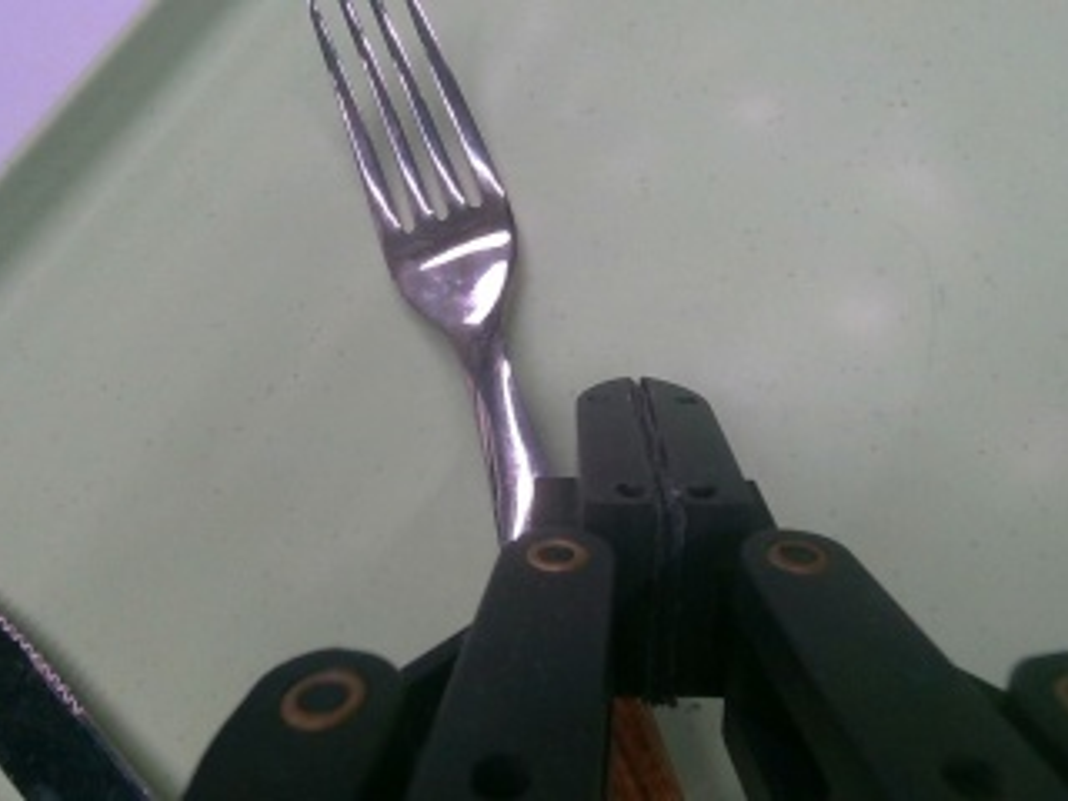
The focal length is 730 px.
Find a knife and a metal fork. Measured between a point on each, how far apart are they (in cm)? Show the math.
Knife: pixel (41, 739), depth ≈ 11.6 cm
Metal fork: pixel (445, 225), depth ≈ 13.3 cm
Difference across the image ≈ 10.7 cm
Depth difference = 13.3 - 11.6 = 1.7 cm
Distance = sqrt(difference across the image^2 + depth difference^2) = sqrt(10.7^2 + 1.7^2) = 10.8 cm
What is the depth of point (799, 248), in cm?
12.4
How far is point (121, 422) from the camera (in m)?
0.131
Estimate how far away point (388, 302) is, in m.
0.131
